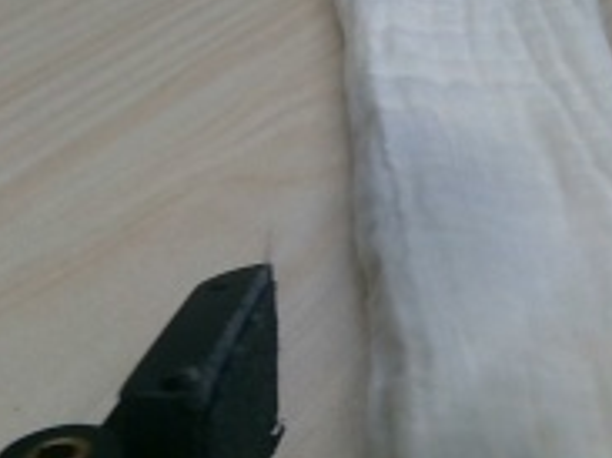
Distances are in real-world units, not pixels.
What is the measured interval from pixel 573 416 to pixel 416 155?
0.076m

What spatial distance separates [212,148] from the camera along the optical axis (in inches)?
7.33

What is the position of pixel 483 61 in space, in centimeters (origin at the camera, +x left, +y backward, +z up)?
(-5.1, -20.4, 4.7)

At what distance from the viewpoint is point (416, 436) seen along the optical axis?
139 mm

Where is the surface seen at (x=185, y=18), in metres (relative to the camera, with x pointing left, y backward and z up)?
(0.033, -0.216, 0.060)

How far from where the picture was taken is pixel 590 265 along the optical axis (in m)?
0.161

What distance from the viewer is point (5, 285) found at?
6.45 inches

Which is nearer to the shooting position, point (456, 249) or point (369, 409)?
point (369, 409)

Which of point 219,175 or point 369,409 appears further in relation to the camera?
point 219,175

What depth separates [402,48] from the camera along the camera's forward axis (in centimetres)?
20.7

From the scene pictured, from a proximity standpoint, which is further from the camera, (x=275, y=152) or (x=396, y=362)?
(x=275, y=152)

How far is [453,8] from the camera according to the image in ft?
0.715

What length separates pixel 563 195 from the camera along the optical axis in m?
0.174

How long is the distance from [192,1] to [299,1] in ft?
0.102

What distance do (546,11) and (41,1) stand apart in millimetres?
148

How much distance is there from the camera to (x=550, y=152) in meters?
0.183

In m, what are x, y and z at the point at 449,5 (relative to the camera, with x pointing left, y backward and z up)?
(-0.044, -0.219, 0.067)

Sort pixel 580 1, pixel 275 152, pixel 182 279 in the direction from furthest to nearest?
pixel 580 1
pixel 275 152
pixel 182 279

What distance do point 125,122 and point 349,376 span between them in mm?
91

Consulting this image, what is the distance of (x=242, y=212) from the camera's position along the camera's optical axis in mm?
174

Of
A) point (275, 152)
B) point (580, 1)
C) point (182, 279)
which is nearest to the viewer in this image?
point (182, 279)

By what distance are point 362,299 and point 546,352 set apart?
0.041m
